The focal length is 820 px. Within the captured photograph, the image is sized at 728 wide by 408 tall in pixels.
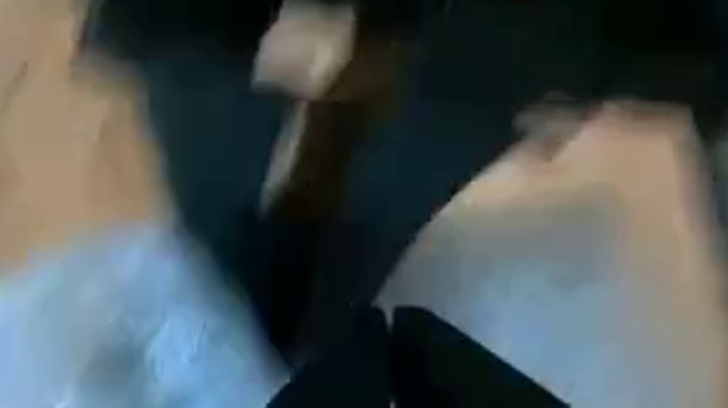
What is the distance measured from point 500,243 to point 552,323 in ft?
0.12

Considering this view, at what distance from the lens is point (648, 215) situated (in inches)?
14.23

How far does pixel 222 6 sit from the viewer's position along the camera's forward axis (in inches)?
4.89

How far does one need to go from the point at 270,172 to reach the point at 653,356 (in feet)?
0.73

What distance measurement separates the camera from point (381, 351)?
90 millimetres

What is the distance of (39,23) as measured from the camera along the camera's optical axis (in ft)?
1.08

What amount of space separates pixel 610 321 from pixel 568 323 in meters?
0.02

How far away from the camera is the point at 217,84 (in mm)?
130

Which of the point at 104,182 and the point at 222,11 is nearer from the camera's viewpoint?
the point at 222,11

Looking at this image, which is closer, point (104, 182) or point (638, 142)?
point (104, 182)

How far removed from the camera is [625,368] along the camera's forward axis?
1.008 ft

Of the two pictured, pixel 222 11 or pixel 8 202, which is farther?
pixel 8 202

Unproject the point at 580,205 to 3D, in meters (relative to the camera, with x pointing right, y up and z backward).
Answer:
(0.092, -0.001, -0.353)

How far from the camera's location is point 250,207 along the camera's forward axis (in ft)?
0.46

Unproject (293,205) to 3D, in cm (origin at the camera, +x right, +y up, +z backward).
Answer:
(-1.2, 0.0, -14.2)

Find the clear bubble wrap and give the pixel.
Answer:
[71, 379]

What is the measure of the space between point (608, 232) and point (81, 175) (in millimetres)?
214

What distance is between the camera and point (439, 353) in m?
0.09
